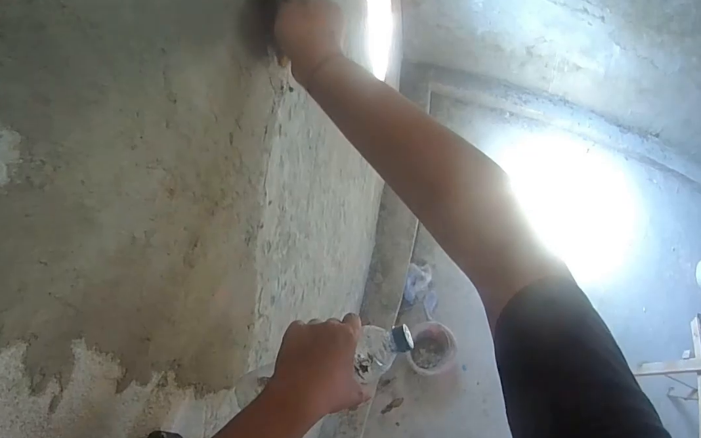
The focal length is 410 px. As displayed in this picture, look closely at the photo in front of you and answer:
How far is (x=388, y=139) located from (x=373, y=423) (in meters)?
1.859

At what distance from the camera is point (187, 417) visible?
0.400 meters

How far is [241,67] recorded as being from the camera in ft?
1.293

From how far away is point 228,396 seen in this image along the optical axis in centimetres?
50.9

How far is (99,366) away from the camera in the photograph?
23.6 centimetres

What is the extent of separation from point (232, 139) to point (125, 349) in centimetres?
23.4

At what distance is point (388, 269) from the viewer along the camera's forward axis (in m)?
2.131

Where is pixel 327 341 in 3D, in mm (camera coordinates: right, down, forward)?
(-20, 119, 384)

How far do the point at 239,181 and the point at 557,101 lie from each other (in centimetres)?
262.9

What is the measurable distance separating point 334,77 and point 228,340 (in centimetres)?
34.1

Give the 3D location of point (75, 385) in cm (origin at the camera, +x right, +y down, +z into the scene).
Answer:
(-18.3, 11.0, 21.0)

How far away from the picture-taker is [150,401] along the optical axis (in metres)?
0.315

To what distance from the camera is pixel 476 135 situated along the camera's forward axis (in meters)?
2.685

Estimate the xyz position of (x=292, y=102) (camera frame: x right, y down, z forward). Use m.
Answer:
(-0.078, -0.171, 0.571)

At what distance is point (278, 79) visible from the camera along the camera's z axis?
50.5 cm

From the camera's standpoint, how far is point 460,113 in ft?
8.734
